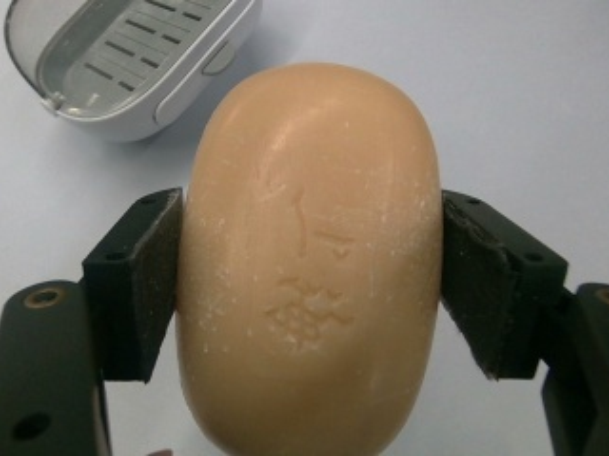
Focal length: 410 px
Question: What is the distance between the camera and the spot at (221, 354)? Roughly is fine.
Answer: 78 millimetres.

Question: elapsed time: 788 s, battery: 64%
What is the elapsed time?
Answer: The elapsed time is 788 s.

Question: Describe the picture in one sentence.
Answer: A gripper's two black jaws are on either side of an orange-tan bar of soap with faint engraved markings, with a grey-white soap dish behind it on a pale surface.

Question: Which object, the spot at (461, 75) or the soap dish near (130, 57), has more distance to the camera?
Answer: The spot at (461, 75).

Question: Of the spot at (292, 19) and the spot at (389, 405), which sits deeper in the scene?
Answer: The spot at (292, 19).

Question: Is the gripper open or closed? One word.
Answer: Open

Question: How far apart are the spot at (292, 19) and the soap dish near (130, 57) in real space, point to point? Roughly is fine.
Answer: 99 millimetres.

